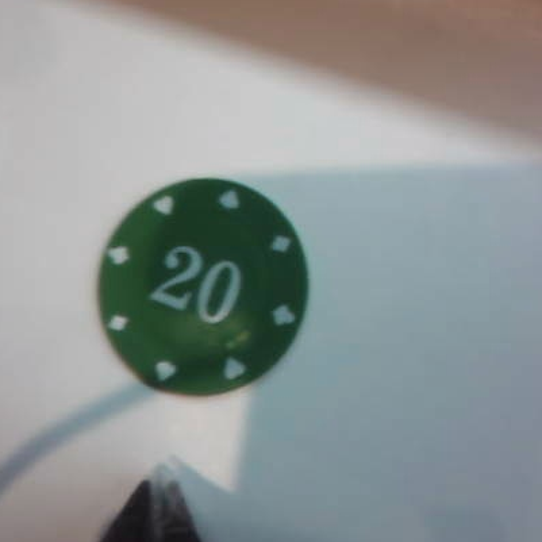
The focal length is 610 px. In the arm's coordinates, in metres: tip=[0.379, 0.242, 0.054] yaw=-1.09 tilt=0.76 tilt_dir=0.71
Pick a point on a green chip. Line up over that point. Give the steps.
Green chip: at (203, 272)
Going straight down, the gripper lands at: (180, 469)
Error right in the picture ≈ 0.003 m
Error up in the picture ≈ 0.034 m
Picture right, in the arm's axes = (cos(yaw), sin(yaw)) = (cos(-1.09), sin(-1.09)) = (0.462, -0.887)
Picture up, in the arm's axes = (-sin(yaw), cos(yaw)) = (0.887, 0.462)
Move = error right × picture right + error up × picture up = 0.003 × (0.462, -0.887) + 0.034 × (0.887, 0.462) = (0.032, 0.013) m
Goal = tip + move = (0.379, 0.242) + (0.032, 0.013) = (0.411, 0.255) m
Distance to move = √(0.032² + 0.013²) = 0.035 m
Already lined up (within 0.02 m)? 0.035 ≥ 0.02, so no
